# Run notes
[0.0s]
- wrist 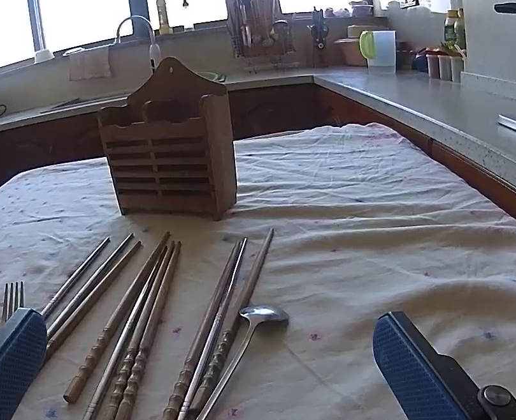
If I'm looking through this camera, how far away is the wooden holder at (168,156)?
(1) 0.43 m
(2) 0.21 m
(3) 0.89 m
1
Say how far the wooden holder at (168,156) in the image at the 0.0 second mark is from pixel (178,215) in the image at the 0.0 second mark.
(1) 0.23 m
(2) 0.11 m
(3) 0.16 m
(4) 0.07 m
4
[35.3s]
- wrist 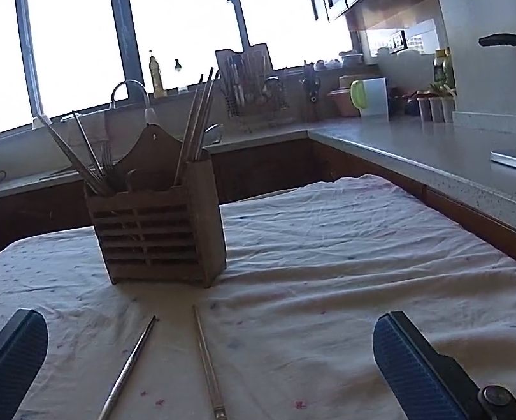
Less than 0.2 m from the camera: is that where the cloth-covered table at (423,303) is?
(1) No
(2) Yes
1
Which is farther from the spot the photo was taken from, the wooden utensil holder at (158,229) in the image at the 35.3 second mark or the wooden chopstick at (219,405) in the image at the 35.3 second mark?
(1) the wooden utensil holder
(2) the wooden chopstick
1
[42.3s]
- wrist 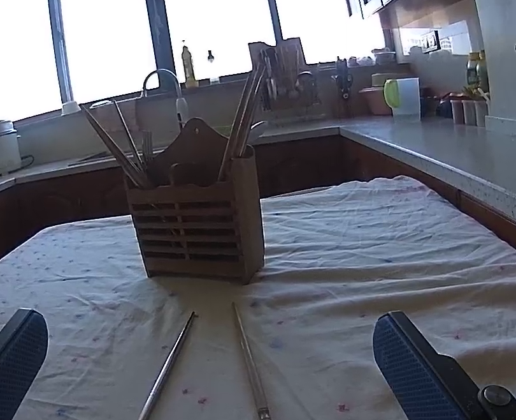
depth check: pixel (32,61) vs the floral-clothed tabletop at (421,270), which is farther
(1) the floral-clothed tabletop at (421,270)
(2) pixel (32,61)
2
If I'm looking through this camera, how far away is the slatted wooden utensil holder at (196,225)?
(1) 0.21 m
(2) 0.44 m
2
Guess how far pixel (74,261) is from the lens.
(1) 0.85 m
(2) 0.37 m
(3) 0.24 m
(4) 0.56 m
4
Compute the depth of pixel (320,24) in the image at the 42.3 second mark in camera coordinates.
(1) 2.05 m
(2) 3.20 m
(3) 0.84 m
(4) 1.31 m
1
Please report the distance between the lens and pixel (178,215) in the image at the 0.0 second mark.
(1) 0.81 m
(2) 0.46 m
2
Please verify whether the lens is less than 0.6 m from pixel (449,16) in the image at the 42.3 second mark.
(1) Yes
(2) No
2
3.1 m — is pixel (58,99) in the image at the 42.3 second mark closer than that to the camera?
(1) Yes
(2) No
1
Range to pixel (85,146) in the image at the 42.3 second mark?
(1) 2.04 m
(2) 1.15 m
1
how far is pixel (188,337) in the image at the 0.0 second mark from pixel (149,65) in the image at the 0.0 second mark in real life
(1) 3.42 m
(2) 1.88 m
2
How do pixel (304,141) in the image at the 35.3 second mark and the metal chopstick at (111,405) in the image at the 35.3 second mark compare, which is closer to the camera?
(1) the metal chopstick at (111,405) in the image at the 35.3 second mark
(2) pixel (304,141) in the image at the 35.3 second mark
1
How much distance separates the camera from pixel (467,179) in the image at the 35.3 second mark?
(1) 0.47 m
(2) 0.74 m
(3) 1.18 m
1
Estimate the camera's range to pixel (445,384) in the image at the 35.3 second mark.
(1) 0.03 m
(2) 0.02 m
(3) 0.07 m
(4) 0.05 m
3
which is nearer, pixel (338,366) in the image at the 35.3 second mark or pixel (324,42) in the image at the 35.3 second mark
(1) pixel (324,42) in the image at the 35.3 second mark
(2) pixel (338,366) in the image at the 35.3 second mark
2
